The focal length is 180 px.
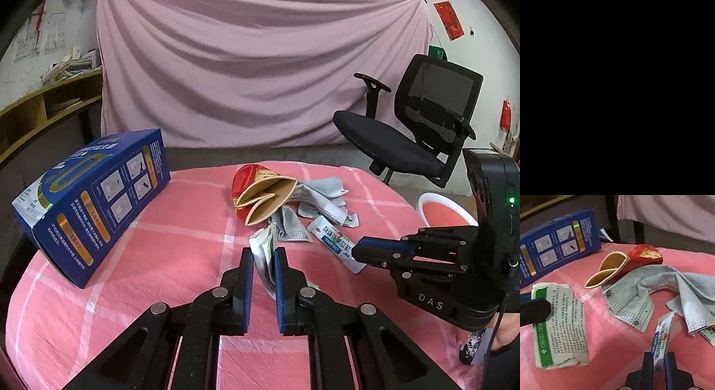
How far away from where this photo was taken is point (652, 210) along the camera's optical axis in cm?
100.6

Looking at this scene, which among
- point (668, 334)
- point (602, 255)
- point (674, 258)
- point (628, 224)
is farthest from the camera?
point (628, 224)

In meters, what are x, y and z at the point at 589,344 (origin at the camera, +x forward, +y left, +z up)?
(0.157, 0.027, -0.047)

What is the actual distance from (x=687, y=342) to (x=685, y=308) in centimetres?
3.2

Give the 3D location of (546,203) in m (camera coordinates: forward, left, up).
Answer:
(0.763, 0.378, 0.449)

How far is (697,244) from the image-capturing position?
0.99m

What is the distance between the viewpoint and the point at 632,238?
1.43 m

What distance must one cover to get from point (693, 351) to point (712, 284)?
74mm

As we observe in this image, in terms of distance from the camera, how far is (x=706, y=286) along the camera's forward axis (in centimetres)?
16.5

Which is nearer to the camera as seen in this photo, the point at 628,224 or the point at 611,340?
the point at 611,340

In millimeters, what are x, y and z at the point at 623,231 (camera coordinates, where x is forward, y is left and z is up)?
(1466, -38, 529)

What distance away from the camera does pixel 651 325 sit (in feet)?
0.55

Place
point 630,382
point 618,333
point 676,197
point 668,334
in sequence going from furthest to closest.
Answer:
point 676,197 → point 618,333 → point 668,334 → point 630,382

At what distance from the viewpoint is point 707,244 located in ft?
3.08

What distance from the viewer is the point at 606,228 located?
1.48 meters

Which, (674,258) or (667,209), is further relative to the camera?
(667,209)

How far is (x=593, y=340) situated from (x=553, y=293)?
57mm

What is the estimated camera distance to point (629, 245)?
1.071 ft

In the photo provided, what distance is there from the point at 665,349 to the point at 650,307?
0.183ft

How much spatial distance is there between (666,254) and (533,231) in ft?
0.73

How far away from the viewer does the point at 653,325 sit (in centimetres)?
16.7

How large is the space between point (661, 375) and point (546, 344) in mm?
94

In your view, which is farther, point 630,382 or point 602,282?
point 602,282
